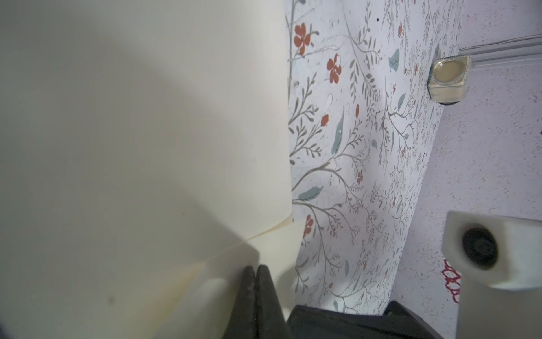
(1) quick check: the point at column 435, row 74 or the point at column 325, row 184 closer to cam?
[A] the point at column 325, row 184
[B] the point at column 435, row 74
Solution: A
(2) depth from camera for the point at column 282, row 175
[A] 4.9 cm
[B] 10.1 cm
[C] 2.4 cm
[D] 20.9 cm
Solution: B
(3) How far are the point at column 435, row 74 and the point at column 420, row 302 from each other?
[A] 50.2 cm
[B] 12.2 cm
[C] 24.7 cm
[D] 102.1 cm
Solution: A
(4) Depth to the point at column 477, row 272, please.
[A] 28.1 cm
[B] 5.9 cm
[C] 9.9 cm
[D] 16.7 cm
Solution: C
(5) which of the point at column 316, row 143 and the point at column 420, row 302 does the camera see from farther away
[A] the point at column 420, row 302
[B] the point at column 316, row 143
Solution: A
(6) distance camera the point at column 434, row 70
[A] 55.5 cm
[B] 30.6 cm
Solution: B
